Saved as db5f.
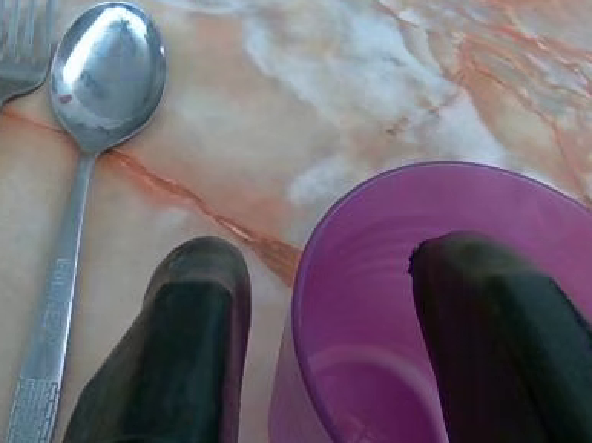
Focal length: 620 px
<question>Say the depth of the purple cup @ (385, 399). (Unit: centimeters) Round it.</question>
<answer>17</answer>
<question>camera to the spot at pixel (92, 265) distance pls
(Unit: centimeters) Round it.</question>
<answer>18</answer>
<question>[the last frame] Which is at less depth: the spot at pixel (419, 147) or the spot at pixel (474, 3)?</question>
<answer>spot at pixel (419, 147)</answer>
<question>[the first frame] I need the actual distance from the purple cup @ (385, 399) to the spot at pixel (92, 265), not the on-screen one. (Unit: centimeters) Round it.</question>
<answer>9</answer>
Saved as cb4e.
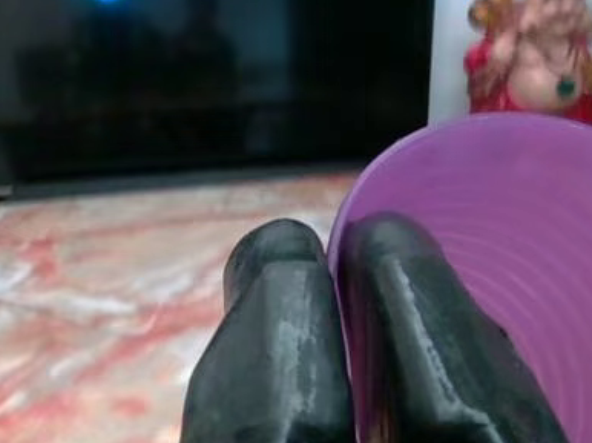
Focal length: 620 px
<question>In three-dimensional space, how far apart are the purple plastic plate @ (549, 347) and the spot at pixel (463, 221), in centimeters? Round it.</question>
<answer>3</answer>
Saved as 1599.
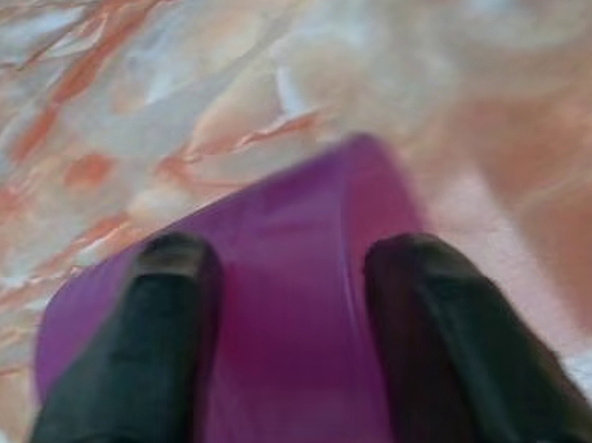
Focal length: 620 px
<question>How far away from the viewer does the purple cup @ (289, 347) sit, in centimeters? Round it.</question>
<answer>10</answer>
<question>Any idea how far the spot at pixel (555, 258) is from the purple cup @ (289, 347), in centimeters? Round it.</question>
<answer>9</answer>
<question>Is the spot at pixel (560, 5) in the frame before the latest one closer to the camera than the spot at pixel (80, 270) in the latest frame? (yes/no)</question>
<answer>No</answer>
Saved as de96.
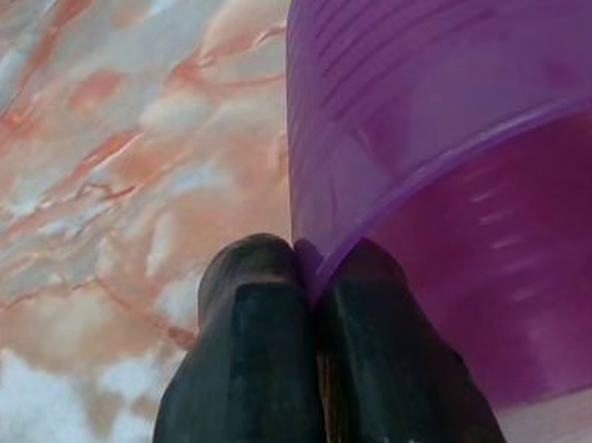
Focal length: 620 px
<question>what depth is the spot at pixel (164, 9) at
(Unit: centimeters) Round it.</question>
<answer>25</answer>
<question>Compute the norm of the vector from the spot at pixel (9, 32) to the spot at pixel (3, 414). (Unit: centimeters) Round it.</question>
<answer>22</answer>
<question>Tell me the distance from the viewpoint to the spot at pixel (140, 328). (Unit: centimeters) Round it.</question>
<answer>17</answer>
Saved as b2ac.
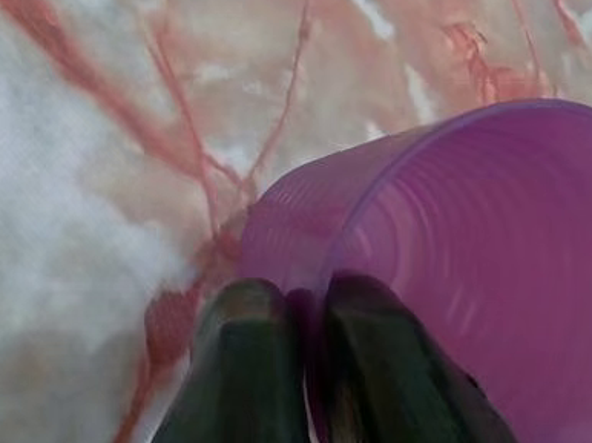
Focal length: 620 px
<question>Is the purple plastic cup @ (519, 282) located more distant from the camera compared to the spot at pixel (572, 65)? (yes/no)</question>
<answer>No</answer>
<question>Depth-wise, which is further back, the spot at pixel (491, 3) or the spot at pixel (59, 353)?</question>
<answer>spot at pixel (491, 3)</answer>
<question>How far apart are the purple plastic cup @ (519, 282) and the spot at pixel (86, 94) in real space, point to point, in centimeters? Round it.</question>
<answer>12</answer>
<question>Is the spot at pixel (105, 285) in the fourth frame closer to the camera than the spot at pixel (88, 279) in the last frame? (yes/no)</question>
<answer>No</answer>
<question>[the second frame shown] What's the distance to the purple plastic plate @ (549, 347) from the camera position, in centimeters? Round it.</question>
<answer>13</answer>
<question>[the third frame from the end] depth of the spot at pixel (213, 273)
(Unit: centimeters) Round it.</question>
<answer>9</answer>
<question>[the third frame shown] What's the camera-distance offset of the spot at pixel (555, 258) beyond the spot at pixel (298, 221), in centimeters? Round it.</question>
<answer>5</answer>
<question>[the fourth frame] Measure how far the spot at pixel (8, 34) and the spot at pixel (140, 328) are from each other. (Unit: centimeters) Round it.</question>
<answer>22</answer>
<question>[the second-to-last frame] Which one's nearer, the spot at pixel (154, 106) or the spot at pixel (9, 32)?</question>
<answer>spot at pixel (154, 106)</answer>
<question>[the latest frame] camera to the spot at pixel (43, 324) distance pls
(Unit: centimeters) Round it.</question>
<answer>15</answer>
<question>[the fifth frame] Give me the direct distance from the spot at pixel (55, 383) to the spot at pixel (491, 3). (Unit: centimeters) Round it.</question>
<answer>21</answer>
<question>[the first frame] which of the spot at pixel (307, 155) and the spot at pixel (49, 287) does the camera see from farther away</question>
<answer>spot at pixel (307, 155)</answer>
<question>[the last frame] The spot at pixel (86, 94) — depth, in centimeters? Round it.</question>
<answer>17</answer>
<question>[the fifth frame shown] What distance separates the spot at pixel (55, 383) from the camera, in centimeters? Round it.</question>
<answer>15</answer>
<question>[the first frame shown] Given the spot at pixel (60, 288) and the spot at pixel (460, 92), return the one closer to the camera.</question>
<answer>spot at pixel (60, 288)</answer>
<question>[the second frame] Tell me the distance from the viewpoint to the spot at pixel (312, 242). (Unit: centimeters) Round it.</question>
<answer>9</answer>
